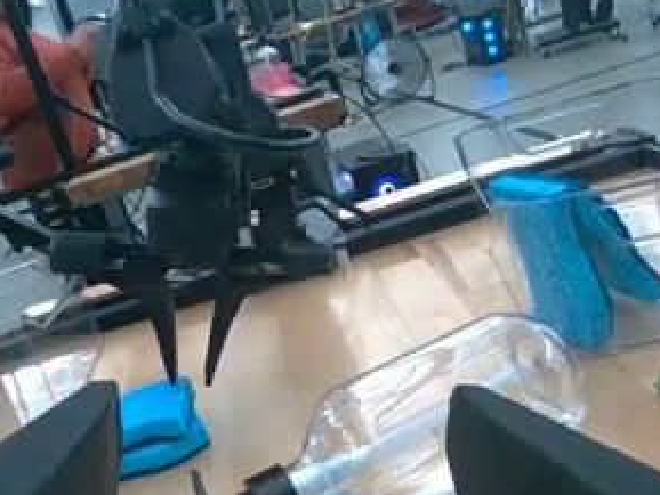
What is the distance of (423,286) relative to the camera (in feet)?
2.206

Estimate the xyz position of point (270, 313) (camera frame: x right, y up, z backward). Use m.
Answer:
(-0.059, -0.064, -0.703)

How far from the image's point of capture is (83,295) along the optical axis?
0.792m

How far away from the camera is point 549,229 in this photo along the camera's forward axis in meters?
0.471

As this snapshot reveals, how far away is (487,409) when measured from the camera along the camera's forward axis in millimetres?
98

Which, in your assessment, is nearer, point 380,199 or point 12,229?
point 12,229

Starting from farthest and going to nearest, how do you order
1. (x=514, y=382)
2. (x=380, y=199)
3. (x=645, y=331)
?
(x=380, y=199) → (x=645, y=331) → (x=514, y=382)

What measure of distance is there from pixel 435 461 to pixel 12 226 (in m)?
0.559

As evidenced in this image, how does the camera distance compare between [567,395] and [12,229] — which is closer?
[567,395]

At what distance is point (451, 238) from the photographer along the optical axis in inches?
30.29

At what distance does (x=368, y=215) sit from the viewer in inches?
33.66

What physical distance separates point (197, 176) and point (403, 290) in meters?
0.300

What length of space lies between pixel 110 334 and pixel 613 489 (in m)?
0.744

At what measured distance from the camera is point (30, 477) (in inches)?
2.67

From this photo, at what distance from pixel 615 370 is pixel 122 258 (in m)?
0.308

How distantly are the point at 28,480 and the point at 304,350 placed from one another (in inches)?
21.25

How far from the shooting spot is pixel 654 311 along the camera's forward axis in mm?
483

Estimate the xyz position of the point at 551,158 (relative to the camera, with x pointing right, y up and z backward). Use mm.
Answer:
(237, 95, -864)

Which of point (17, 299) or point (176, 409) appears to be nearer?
point (176, 409)

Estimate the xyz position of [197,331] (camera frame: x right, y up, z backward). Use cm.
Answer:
(-13.1, -8.3, -70.4)

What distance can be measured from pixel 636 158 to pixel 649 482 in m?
0.787

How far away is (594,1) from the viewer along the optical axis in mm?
5027

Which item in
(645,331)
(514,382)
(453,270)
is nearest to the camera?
(514,382)
